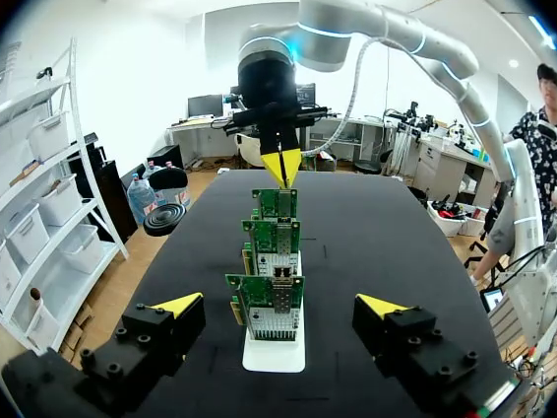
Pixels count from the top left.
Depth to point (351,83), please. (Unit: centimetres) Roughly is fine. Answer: About 237 cm.
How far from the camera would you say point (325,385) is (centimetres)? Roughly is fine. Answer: About 18 cm.
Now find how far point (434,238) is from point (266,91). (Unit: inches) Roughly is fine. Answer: About 19 in.
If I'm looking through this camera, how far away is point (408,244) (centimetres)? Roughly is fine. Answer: About 40 cm.
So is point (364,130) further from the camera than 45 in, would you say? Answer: Yes.
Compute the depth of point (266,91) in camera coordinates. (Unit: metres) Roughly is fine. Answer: About 0.22 m.
